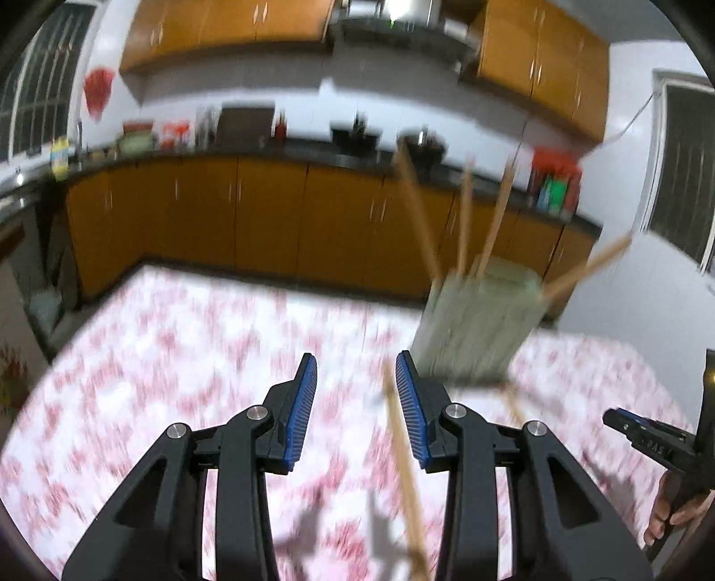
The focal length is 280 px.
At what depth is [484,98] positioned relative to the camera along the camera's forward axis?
4.836 feet

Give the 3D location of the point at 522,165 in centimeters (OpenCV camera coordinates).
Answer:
(128.4, -96.8, 169.4)

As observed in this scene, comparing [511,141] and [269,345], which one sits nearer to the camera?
[269,345]

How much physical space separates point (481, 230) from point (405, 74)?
118.7cm

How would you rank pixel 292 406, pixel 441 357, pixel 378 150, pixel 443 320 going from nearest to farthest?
pixel 292 406, pixel 443 320, pixel 441 357, pixel 378 150

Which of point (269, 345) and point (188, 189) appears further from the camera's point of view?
point (188, 189)

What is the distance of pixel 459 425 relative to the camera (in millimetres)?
69

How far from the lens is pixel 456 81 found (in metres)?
1.427

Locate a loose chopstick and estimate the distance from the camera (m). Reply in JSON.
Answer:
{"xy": [401, 469], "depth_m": 0.220}

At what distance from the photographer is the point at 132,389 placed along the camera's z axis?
216 millimetres

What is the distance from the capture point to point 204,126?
1.493m

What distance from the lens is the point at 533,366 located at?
383mm

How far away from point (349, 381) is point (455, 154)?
1.901 metres

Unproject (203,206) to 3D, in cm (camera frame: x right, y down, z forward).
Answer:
(-87.1, -47.6, 135.1)

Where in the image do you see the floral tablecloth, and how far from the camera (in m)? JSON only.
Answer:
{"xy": [179, 357], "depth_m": 0.276}

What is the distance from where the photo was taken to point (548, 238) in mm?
1405

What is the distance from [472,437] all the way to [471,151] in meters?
2.087

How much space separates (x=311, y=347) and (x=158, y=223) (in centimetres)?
166.7

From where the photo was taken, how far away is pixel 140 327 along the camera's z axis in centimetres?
29.4

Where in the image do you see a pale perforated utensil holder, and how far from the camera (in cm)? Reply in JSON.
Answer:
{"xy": [478, 322], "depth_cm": 26.4}
